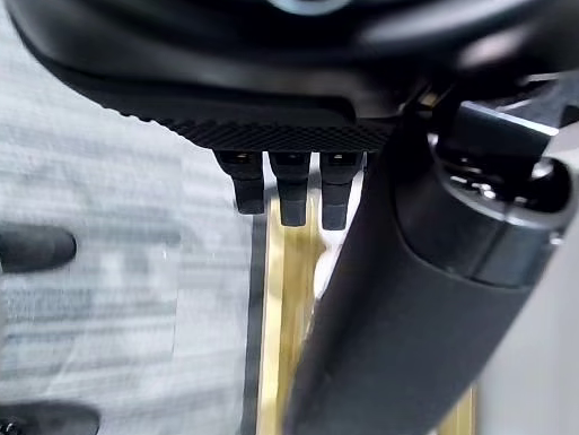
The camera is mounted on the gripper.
What's the distance from my viewpoint to point (209, 235)? Tell me briefly. Answer: Estimated at 66.1 centimeters.
Point (54, 263) closer than 71 centimeters to the lens? Answer: Yes.
Point (199, 301) vs point (53, 186): is the first one nearer the camera? Answer: No.
Distance from camera to point (129, 275): does it exceed 30 centimeters? Answer: Yes.
How far from point (199, 301) is point (54, 263)? Tell me briefly. Answer: roughly 22.7 centimeters
How far off is point (113, 190) from point (209, 235)? Tell me briefly. Answer: Approximately 17.3 centimeters.
